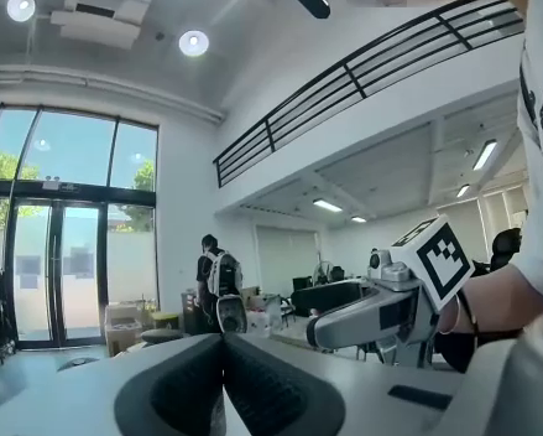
Operator: The spot at (197,126) or the spot at (392,239), which one's closer? Use a full sentence.
Robot: Measured from the camera, the closer of the spot at (392,239) and the spot at (197,126) is the spot at (197,126).
Operator: Guess how far the spot at (171,108) is from the lens. Use a full sentence.
Robot: In this image, the depth of the spot at (171,108) is roughly 407 cm.
Operator: Can you tell how far the spot at (113,263) is from the camera? Use a full sentence.
Robot: The distance between the lens and the spot at (113,263) is 265 cm.
Operator: What's the depth to the spot at (220,126)? Use a full sentence.
Robot: Looking through the camera, the spot at (220,126) is about 494 cm away.
Operator: Distance from camera: which is greater, the spot at (335,229) or the spot at (240,161)? Use a full sentence.
Robot: Between the spot at (335,229) and the spot at (240,161), the greater distance from the camera belongs to the spot at (335,229).
Operator: Could you work out the distance between the spot at (197,126) and the spot at (240,161)? Use a full sentence.
Robot: The vector from the spot at (197,126) to the spot at (240,161) has a length of 186 cm.
